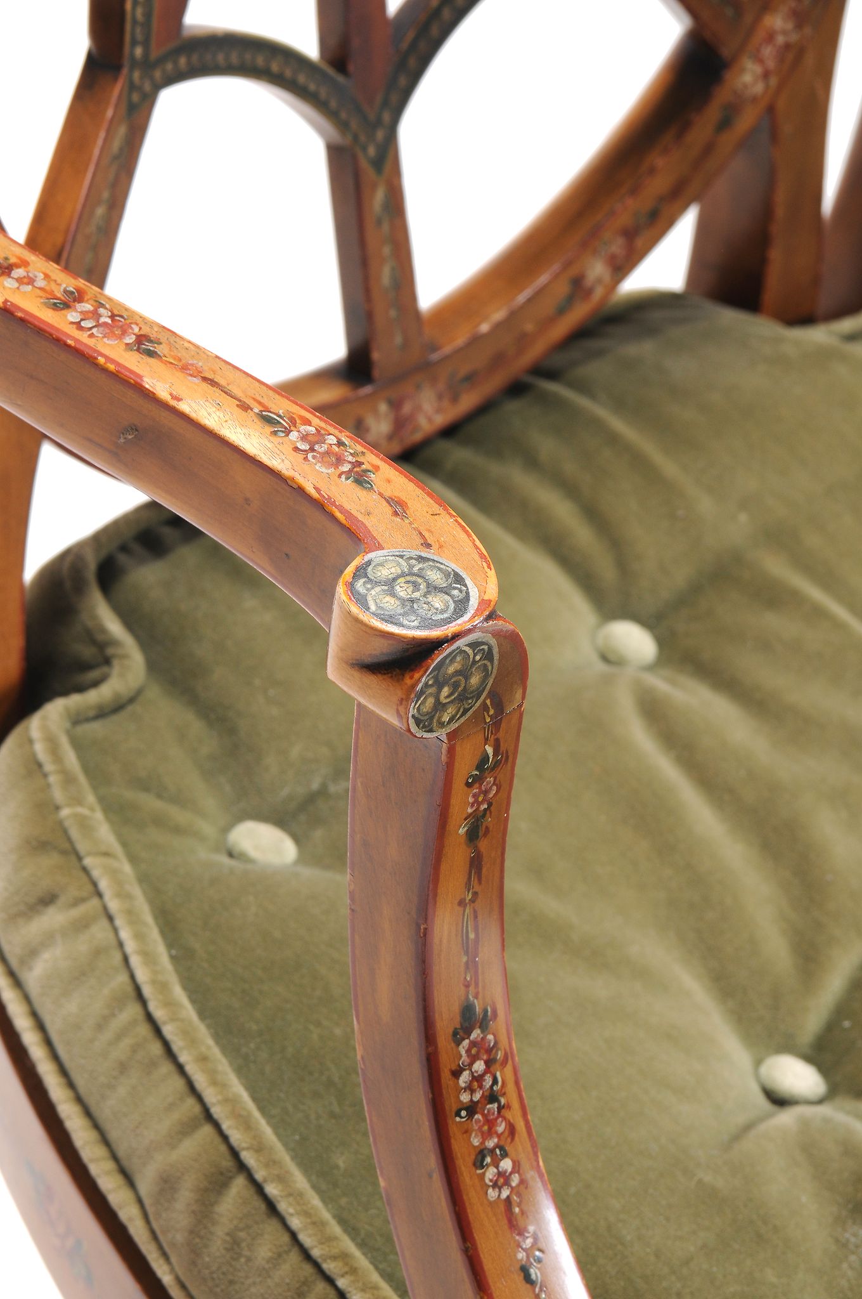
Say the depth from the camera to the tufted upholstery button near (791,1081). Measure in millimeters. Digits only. 717
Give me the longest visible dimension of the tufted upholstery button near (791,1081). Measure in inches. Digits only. 1.0
